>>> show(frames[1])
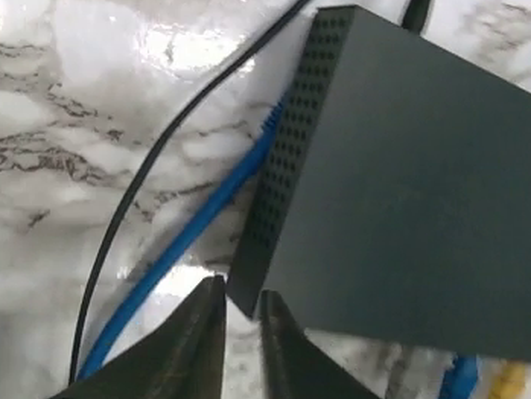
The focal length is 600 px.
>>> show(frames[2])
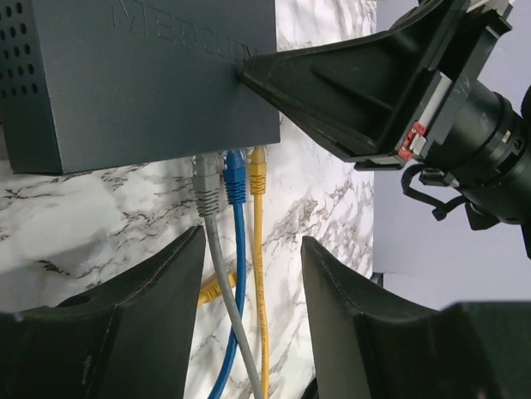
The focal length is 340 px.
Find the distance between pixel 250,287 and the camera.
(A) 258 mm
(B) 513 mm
(A)
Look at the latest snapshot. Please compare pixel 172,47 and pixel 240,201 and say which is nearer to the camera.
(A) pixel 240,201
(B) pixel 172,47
(B)
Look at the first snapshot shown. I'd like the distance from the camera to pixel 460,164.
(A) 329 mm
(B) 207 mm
(B)
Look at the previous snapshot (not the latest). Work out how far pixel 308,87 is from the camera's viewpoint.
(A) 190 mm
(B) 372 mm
(A)
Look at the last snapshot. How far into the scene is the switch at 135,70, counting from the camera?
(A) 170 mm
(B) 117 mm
(B)
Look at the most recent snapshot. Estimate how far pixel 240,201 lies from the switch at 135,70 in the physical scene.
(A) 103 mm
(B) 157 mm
(A)
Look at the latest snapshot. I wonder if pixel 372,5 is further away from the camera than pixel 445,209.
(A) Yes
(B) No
(A)
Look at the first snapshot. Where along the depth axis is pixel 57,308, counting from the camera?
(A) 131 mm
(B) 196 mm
(B)
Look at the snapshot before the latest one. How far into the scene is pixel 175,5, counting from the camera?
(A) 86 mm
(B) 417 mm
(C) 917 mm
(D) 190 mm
(D)
